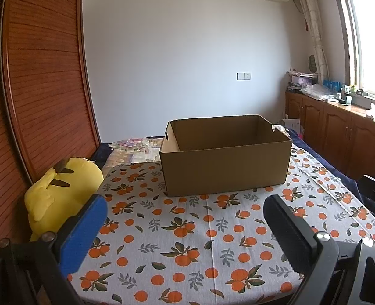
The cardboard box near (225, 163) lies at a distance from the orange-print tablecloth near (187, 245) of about 0.2 metres.
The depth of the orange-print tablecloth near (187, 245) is 0.3 metres.
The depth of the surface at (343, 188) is 0.4 metres.
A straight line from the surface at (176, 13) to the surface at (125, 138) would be 1.7 metres long.
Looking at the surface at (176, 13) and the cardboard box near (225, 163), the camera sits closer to the cardboard box near (225, 163).
